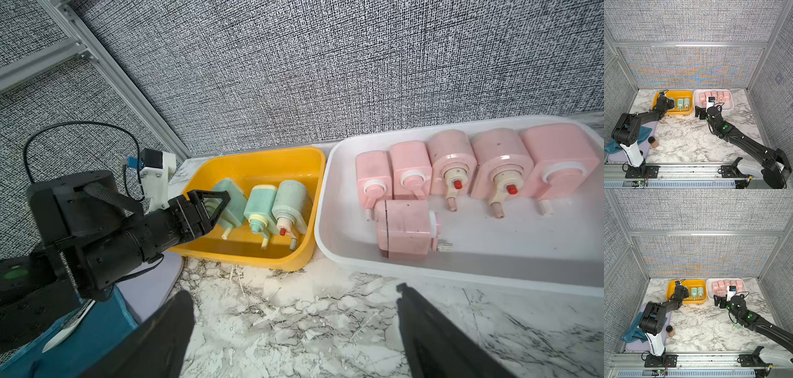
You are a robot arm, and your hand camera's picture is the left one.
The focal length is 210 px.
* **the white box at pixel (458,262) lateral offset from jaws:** Right: 9.0 in
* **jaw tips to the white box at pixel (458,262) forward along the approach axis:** 6.3 in
